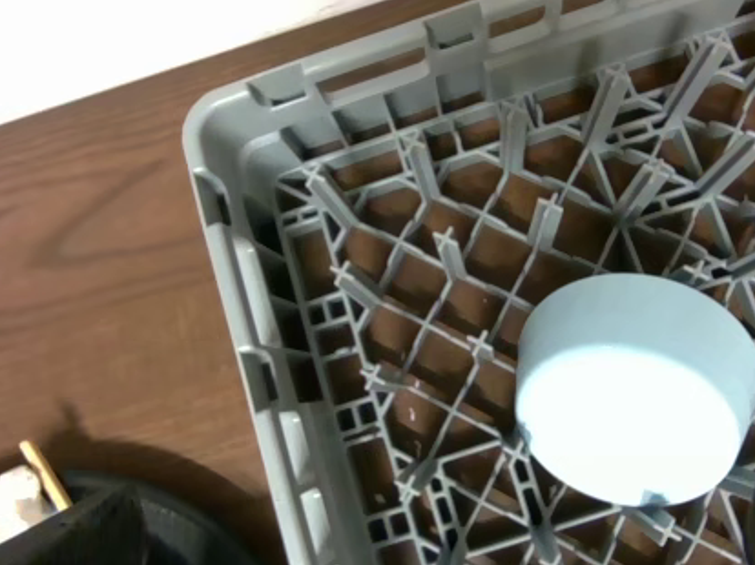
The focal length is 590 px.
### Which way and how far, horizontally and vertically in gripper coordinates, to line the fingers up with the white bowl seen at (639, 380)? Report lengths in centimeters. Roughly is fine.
right 8 cm; down 6 cm

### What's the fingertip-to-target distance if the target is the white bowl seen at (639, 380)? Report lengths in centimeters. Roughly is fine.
17 cm

